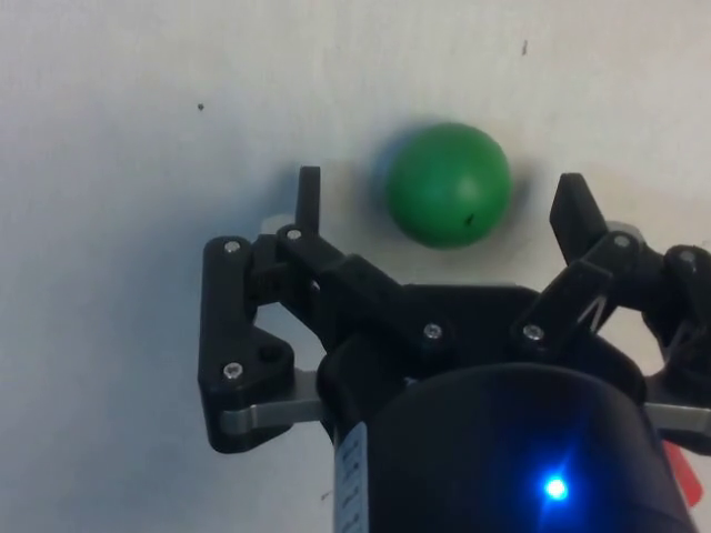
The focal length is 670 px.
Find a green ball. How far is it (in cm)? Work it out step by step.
Pixel: (448, 191)
Edges: (404, 231), (494, 141)
Span in the image = sqrt((494 - 404)^2 + (231 - 141)^2) = 127 px
True span ≈ 4.3 cm
Distance from the camera = focal length * true span / span in the image = 670 * 4.3 / 127 = 22.7 cm
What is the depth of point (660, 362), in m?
0.330
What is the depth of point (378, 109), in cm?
24.6
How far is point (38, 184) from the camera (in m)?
0.255
